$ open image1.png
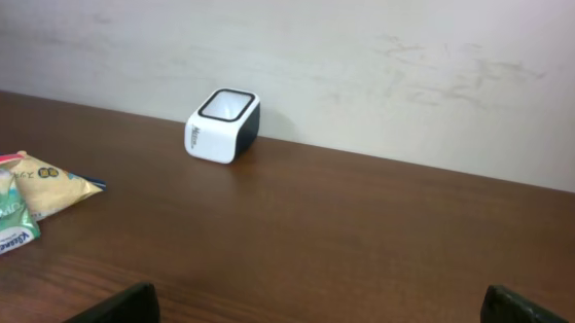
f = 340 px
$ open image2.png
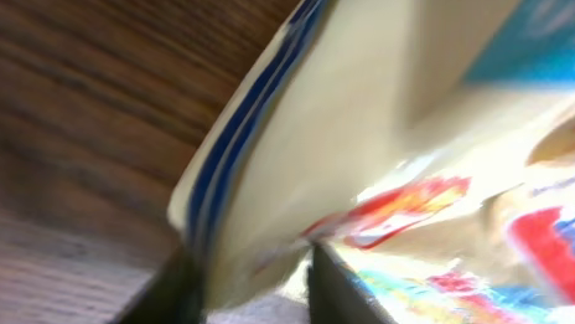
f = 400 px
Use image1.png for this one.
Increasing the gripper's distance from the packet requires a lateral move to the right.
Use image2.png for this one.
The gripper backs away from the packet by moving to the left.
